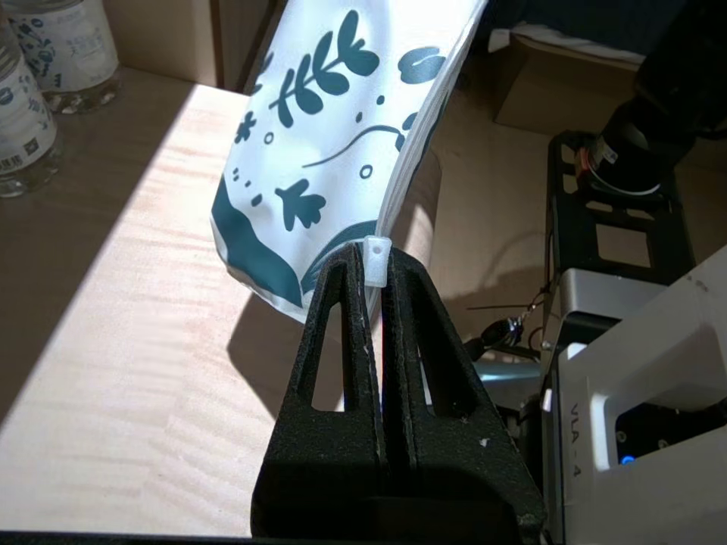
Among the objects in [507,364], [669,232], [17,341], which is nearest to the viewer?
[17,341]

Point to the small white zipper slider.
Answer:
[377,260]

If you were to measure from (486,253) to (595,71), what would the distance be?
57.5 centimetres

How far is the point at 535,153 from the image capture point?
5.147ft

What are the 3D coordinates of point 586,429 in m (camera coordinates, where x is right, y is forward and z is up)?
(0.185, 0.418, -0.131)

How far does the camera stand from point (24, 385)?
0.246 m

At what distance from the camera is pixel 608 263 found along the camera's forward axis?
543 millimetres

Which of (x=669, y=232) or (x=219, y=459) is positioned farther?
(x=669, y=232)

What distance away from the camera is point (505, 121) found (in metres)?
1.566

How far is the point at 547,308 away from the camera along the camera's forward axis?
0.546 meters

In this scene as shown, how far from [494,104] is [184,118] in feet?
4.773

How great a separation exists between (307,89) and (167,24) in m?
0.250

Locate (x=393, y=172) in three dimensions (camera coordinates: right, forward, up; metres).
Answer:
(0.008, 0.142, 0.029)

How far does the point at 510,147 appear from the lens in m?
1.560

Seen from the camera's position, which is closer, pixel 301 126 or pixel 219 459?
pixel 301 126

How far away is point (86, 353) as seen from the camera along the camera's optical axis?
26.1 centimetres

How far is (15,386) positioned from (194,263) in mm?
117

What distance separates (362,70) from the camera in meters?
0.152
